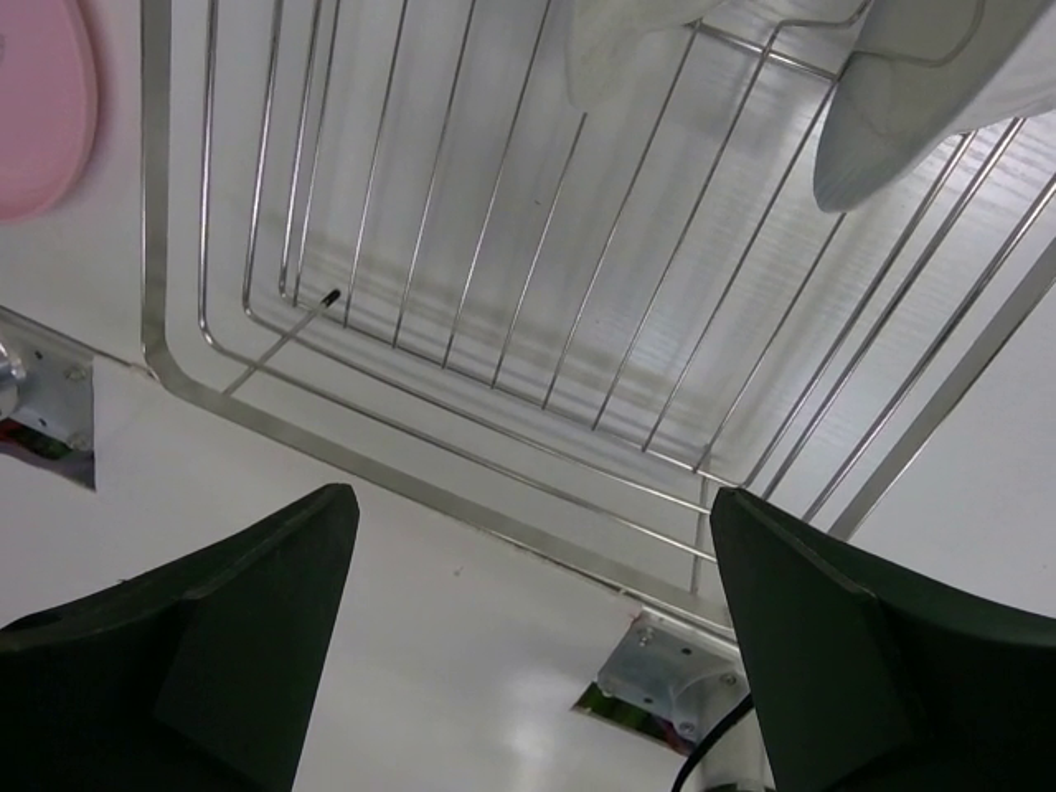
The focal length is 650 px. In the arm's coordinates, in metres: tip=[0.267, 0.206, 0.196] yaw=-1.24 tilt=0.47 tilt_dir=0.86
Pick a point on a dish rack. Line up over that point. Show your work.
Dish rack: pixel (603, 317)
Going straight down, the gripper lands at: (631, 272)
Offset right in the image ≈ -0.014 m
Offset up in the image ≈ -0.025 m
Image right, in the arm's axes = (cos(yaw), sin(yaw)) = (cos(-1.24), sin(-1.24)) = (0.325, -0.946)
Image up, in the arm's axes = (-sin(yaw), cos(yaw)) = (0.946, 0.325)
Move = offset right × image right + offset up × image up = -0.014 × (0.325, -0.946) + (-0.025) × (0.946, 0.325) = (-0.028, 0.005) m
Goal = tip + move = (0.267, 0.206) + (-0.028, 0.005) = (0.239, 0.211) m
Distance to move = √((-0.028)² + 0.005²) = 0.028 m
Lined up to begin with (within 0.02 m)? 0.028 ≥ 0.02, so no
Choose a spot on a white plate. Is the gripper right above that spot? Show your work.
White plate: pixel (903, 83)
Going straight down, the gripper lands at: (631, 272)
Offset right in the image ≈ 0.091 m
Offset up in the image ≈ 0.086 m
Image right, in the arm's axes = (cos(yaw), sin(yaw)) = (cos(-1.24), sin(-1.24)) = (0.325, -0.946)
Image up, in the arm's axes = (-sin(yaw), cos(yaw)) = (0.946, 0.325)
Move = offset right × image right + offset up × image up = 0.091 × (0.325, -0.946) + 0.086 × (0.946, 0.325) = (0.111, -0.058) m
Goal = tip + move = (0.267, 0.206) + (0.111, -0.058) = (0.378, 0.148) m
Distance to move = √(0.111² + (-0.058)²) = 0.125 m
Lined up (within 0.02 m)? 0.125 ≥ 0.02, so no
